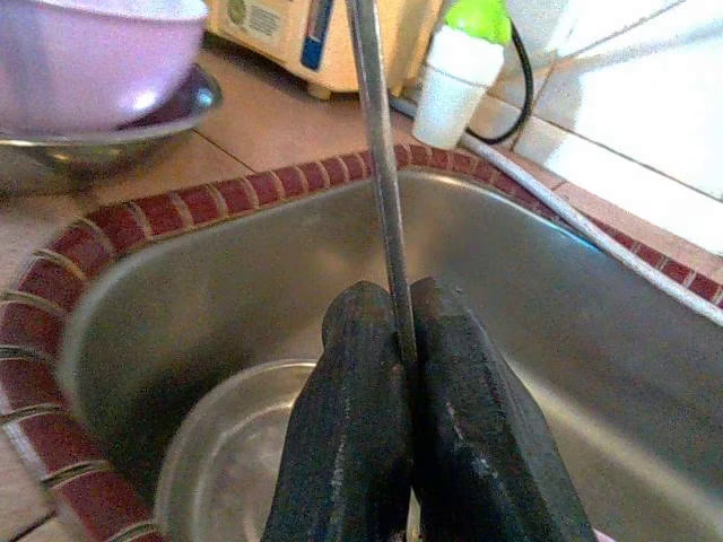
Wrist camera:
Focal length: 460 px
- How far into the scene is the point at (103, 492), counting from the camera? Tell me briefly.
- Looks like 98 millimeters.
- Please determine how far apart the point at (254, 18) and the metal bowl located at (236, 453) are. Tell me briefly.
- Somewhere around 299 millimeters.
- Distance of the thin fork handle located at (379, 148) from the lens? Tell me briefly.
- 63 millimeters, roughly.
